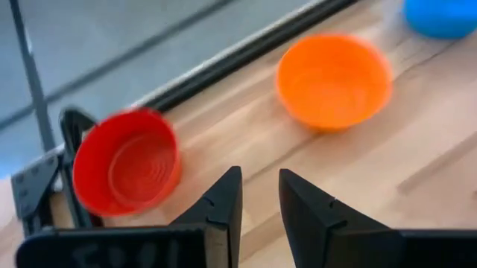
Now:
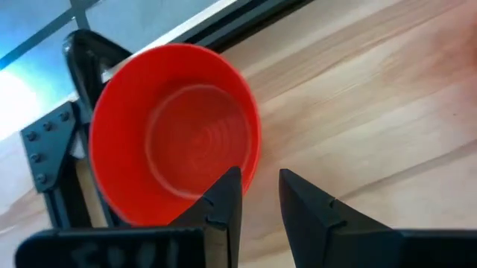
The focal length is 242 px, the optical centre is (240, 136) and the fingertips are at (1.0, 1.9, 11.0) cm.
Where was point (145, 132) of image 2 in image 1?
[109, 168]
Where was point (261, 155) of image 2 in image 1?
[184, 173]
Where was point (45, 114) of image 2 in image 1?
[33, 162]
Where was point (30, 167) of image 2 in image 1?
[15, 202]
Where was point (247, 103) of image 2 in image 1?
[174, 143]
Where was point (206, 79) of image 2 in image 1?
[149, 131]
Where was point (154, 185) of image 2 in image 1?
[114, 204]
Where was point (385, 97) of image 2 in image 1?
[250, 130]
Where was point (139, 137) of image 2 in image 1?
[105, 171]
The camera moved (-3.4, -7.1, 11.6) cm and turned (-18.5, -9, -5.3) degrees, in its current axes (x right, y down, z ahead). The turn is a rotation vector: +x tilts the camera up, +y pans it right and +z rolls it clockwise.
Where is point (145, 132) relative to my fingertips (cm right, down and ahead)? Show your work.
In image 1: (109, 168)
Lens distortion: small
With the camera's turn undone = (109, 168) rotated by (18.5, 9, 5.3) degrees = (154, 80)
Parallax in y = 80 − 132 = -52 px
Pixels from centre = 80 − 136 = -56 px
Depth = (focal length × move down − pixels from centre × move ahead) ÷ parallax = (242 × (-7.1) − (-56) × 11.6) ÷ (-52) = (-1718.2 − (-649.6)) ÷ (-52) = -1068.6 ÷ (-52) = 20.5 cm
Right of the camera = (x − centre x) × depth ÷ focal length = (145 − 240) × 20.5 ÷ 242 = -8.0 cm
Down from the camera = (y − centre y) × depth ÷ focal length = (132 − 136) × 20.5 ÷ 242 = -0.3 cm
From the fingertips = (right, down, depth) − fingertips = (-8.0, -0.3, 20.5) − (1.0, 1.9, 11.0) = (-9.0, -2.2, 9.5) cm
Between the fingers? no
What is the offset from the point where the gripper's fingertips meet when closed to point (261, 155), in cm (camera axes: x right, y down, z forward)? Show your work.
In image 1: (184, 173)
Lens distortion: small
With the camera's turn undone = (184, 173) rotated by (18.5, 9, 5.3) degrees = (224, 91)
Parallax in y = 91 − 155 = -64 px
Pixels from centre = 91 − 136 = -45 px
Depth = (focal length × move down − pixels from centre × move ahead) ÷ parallax = (242 × (-7.1) − (-45) × 11.6) ÷ (-64) = (-1718.2 − (-522)) ÷ (-64) = -1196.2 ÷ (-64) = 18.7 cm
Right of the camera = (x − centre x) × depth ÷ focal length = (261 − 240) × 18.7 ÷ 242 = 1.6 cm
Down from the camera = (y − centre y) × depth ÷ focal length = (155 − 136) × 18.7 ÷ 242 = 1.5 cm
From the fingertips = (right, down, depth) − fingertips = (1.6, 1.5, 18.7) − (1.0, 1.9, 11.0) = (0.6, -0.4, 7.7) cm
Between the fingers? no
